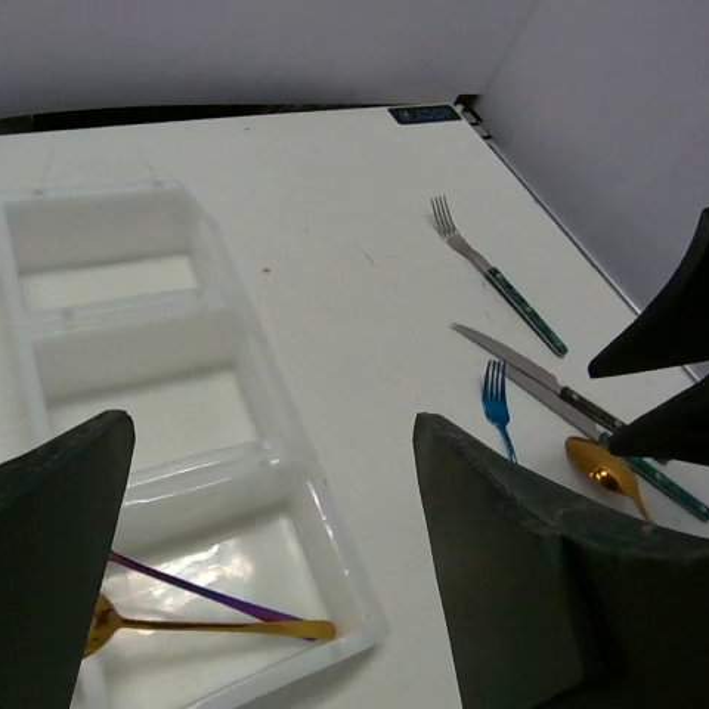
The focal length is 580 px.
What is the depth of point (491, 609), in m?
0.09
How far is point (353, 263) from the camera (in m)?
0.58
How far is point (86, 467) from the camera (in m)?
0.12
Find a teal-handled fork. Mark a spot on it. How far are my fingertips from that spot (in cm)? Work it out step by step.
Where the fingertips would meet: at (270, 425), depth ≈ 14.9 cm
Teal-handled fork: at (445, 228), depth ≈ 63.8 cm
Ahead = object depth − fingertip depth = 63.8 − 14.9 = 48.9 cm
Right of the fingertips ≈ 17.5 cm
Down from the fingertips ≈ -16.2 cm
Distance = √(ahead² + right² + down²) = √(48.9² + 17.5² + (-16.2)²) = 54.4 cm
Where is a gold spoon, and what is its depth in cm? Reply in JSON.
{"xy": [107, 624], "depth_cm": 28.3}
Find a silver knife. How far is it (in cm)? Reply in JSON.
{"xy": [474, 336], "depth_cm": 56.2}
